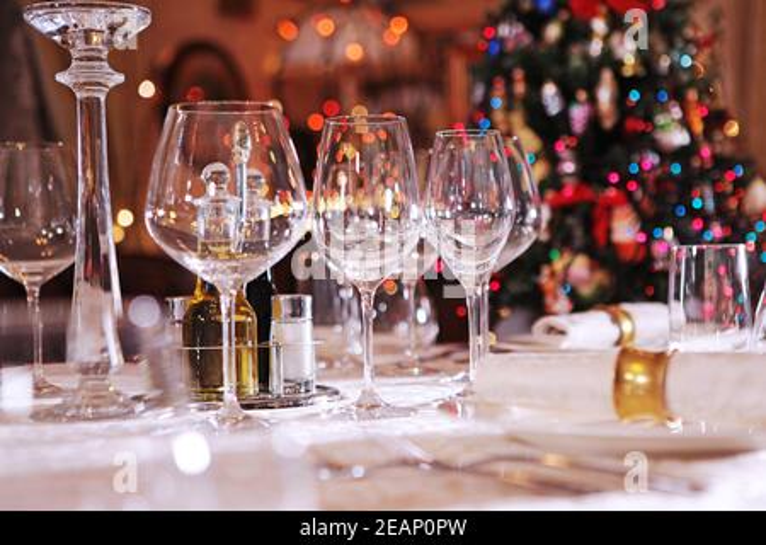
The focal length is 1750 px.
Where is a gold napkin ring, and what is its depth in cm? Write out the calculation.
Location: (640, 385)
Opposite edges: (637, 349), (644, 419)
Size in pixels = √((644 - 637)² + (419 - 349)²) = 70 px
Real size ≈ 4.4 cm
Distance = focal length · real size / size in pixels = 1750 · 4.4 / 70 = 110.0 cm
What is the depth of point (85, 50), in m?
1.281
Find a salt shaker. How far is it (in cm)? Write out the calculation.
Location: (291, 346)
Opposite edges: (291, 295), (293, 394)
Size in pixels = √((293 - 291)² + (394 - 295)²) = 99 px
Real size ≈ 7.3 cm
Distance = focal length · real size / size in pixels = 1750 · 7.3 / 99 = 129.0 cm
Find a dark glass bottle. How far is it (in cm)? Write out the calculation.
Location: (262, 314)
Opposite edges: (261, 275), (264, 390)
Size in pixels = √((264 - 261)² + (390 - 275)²) = 115 px
Real size ≈ 8.9 cm
Distance = focal length · real size / size in pixels = 1750 · 8.9 / 115 = 135.4 cm
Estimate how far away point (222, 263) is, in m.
1.178
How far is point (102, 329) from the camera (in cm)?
126.0
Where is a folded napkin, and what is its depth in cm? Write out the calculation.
Location: (605, 327)
Opposite edges: (533, 334), (668, 324)
Size in pixels = √((668 - 533)² + (334 - 324)²) = 135 px
Real size ≈ 11.6 cm
Distance = focal length · real size / size in pixels = 1750 · 11.6 / 135 = 150.4 cm
